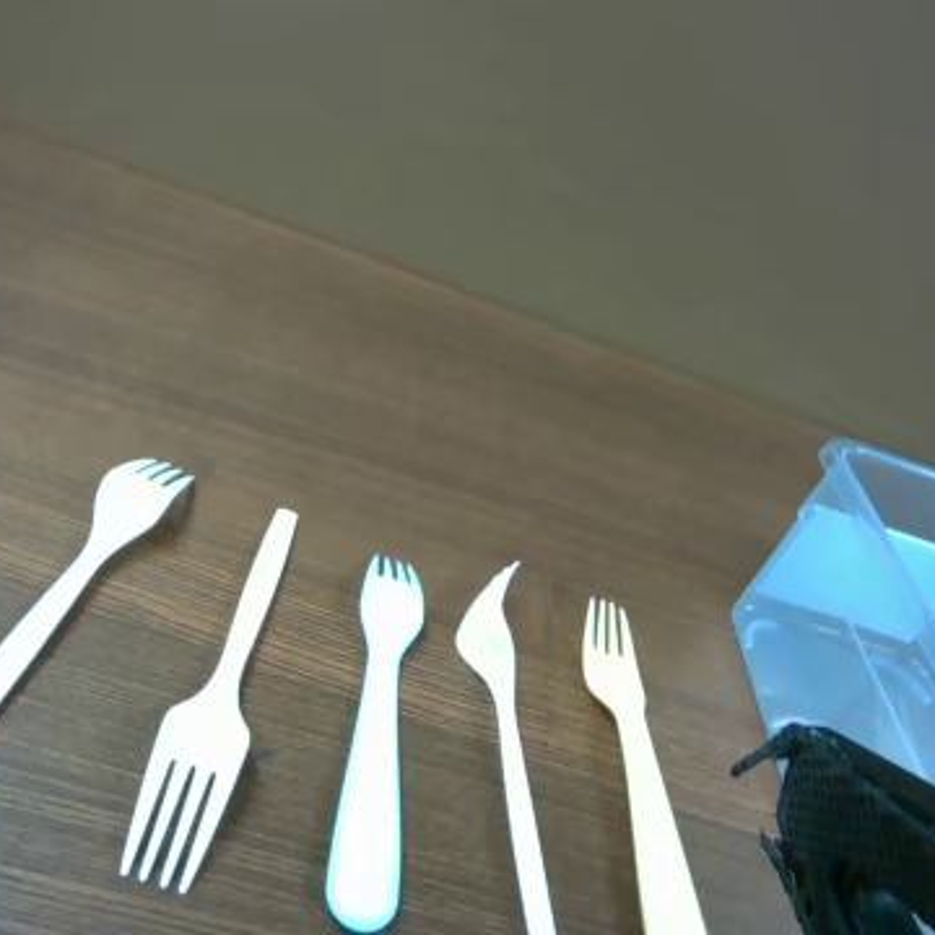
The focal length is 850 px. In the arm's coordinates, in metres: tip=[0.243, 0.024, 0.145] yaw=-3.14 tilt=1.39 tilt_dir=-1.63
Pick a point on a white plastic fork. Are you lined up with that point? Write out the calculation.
White plastic fork: at (141, 484)
Where the gripper would land if lowered vertically: below the picture
Error right in the picture ≈ -0.055 m
Error up in the picture ≈ 0.208 m
Picture right, in the arm's axes = (cos(yaw), sin(yaw)) = (cos(-3.14), sin(-3.14)) = (-1.000, -0.002)
Picture up, in the arm's axes = (-sin(yaw), cos(yaw)) = (0.002, -1.000)
Move = error right × picture right + error up × picture up = -0.055 × (-1.000, -0.002) + 0.208 × (0.002, -1.000) = (0.055, -0.208) m
New position = tip + move = (0.243, 0.024) + (0.055, -0.208) = (0.298, -0.184) m
Length of the move = √(0.055² + (-0.208)²) = 0.215 m
Lined up (within 0.02 m)? 0.215 ≥ 0.02, so no
